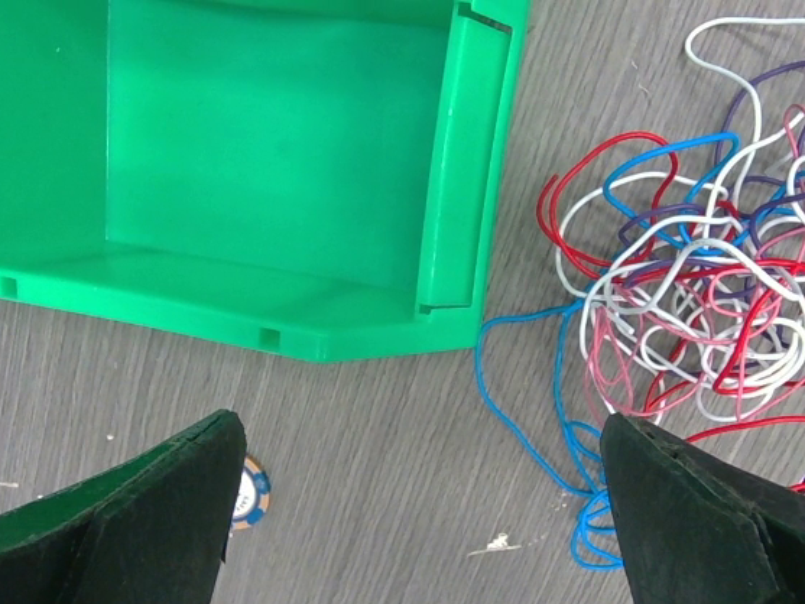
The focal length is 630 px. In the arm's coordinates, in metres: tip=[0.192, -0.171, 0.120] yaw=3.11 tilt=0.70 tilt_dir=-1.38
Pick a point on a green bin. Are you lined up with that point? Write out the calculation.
Green bin: at (207, 166)
Where the gripper would land if it went straight down: (483, 342)
Offset right in the picture ≈ -0.114 m
Offset up in the picture ≈ 0.071 m
Picture right, in the arm's axes = (cos(yaw), sin(yaw)) = (cos(3.11), sin(3.11)) = (-1.000, 0.032)
Picture up, in the arm's axes = (-sin(yaw), cos(yaw)) = (-0.032, -1.000)
Move = offset right × picture right + offset up × picture up = -0.114 × (-1.000, 0.032) + 0.071 × (-0.032, -1.000) = (0.112, -0.075) m
Target = tip + move = (0.192, -0.171) + (0.112, -0.075) = (0.304, -0.246) m
Length of the move = √(0.112² + (-0.075)²) = 0.135 m
Lined up (within 0.02 m)? 0.135 ≥ 0.02, so no
